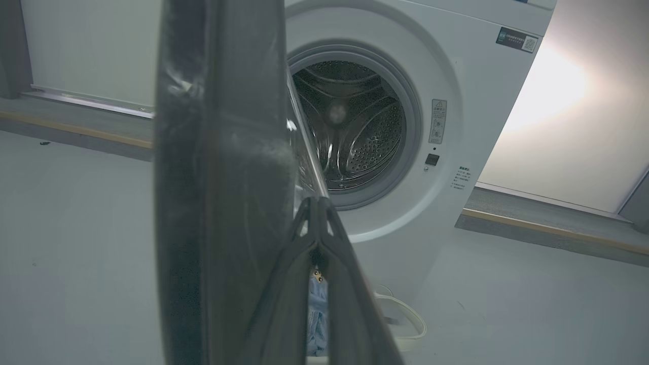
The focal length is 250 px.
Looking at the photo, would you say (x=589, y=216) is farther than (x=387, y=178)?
Yes

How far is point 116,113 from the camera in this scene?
138.5cm

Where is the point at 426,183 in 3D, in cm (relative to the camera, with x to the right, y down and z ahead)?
(21.9, 1.5, 52.4)

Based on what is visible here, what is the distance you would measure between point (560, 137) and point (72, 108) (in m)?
2.821

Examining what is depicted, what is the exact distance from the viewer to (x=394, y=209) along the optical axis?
558 mm

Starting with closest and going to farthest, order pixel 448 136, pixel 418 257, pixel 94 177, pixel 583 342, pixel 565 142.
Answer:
pixel 448 136
pixel 418 257
pixel 583 342
pixel 94 177
pixel 565 142

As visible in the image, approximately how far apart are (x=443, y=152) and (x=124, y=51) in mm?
1614

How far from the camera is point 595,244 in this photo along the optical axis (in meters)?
1.186

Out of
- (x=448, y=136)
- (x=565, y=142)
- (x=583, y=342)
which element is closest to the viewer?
(x=448, y=136)

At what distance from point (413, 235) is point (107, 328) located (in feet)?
2.363

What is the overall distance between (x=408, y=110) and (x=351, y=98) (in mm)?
359

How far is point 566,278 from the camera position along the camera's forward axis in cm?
104.3

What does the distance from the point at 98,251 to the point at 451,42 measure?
1.042m

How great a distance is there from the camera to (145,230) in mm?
856

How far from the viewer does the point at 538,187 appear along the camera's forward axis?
1.504m

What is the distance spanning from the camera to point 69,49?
1311 millimetres

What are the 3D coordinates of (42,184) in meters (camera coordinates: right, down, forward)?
(-1.142, 0.032, 0.979)

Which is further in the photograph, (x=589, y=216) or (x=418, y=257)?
(x=589, y=216)

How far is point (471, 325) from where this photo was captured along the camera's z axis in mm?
745

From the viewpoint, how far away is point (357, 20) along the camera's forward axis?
0.414 m

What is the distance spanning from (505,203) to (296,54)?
147.0cm

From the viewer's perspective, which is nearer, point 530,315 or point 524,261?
point 530,315

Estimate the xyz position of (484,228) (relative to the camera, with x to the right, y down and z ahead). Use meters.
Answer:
(0.844, 0.268, 1.287)
